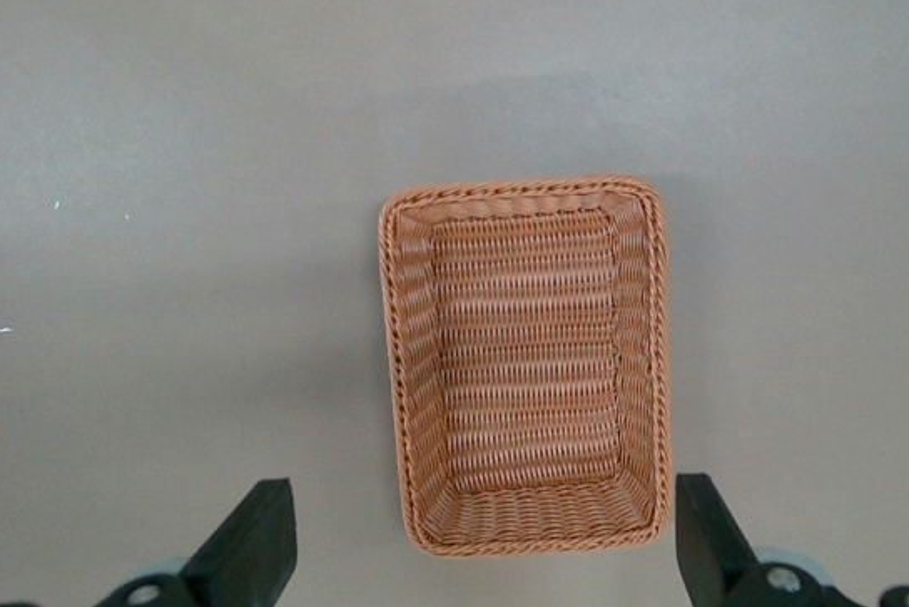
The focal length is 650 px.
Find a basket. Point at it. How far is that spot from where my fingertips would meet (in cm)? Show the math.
Where the fingertips would meet: at (486, 487), depth ≈ 16.4 cm
Basket: at (527, 286), depth ≈ 61.8 cm
Ahead = object depth - fingertip depth = 61.8 - 16.4 = 45.4 cm
Right of the fingertips ≈ 0.9 cm
Down from the fingertips ≈ -2.6 cm
Straight-line distance = sqrt(ahead^2 + right^2 + down^2) = sqrt(45.4^2 + 0.9^2 + (-2.6)^2) = 45.5 cm
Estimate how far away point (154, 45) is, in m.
0.592
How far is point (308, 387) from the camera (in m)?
0.635
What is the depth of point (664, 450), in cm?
58.7
